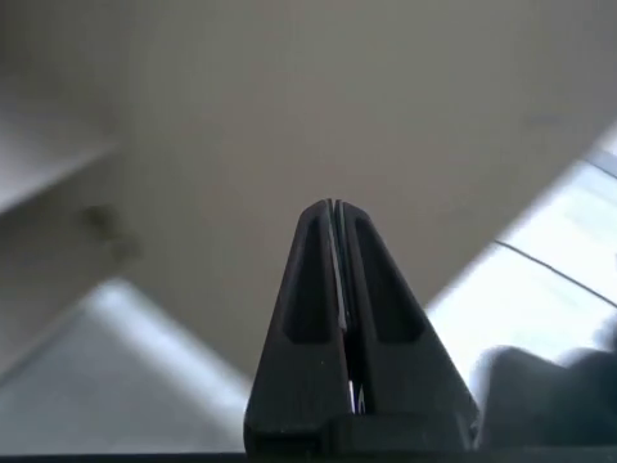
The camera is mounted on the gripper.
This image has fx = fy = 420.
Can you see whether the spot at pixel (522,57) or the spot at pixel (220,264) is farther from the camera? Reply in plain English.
Of the pair the spot at pixel (522,57) and the spot at pixel (220,264), the one farther out is the spot at pixel (220,264).
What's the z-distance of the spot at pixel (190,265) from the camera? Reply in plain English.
Measured from the camera, the spot at pixel (190,265) is 60 centimeters away.
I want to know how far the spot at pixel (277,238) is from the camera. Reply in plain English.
The spot at pixel (277,238) appears at a camera distance of 53 centimeters.
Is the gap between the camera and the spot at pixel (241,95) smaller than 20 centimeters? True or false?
False.
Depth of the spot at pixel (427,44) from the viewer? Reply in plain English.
From the viewpoint of this photo, the spot at pixel (427,44) is 35 centimeters away.
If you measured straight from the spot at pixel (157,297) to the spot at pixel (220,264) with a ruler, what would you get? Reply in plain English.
The segment joining the spot at pixel (157,297) and the spot at pixel (220,264) has a length of 16 centimeters.
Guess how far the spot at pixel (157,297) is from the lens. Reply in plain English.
The distance from the camera to the spot at pixel (157,297) is 68 centimeters.
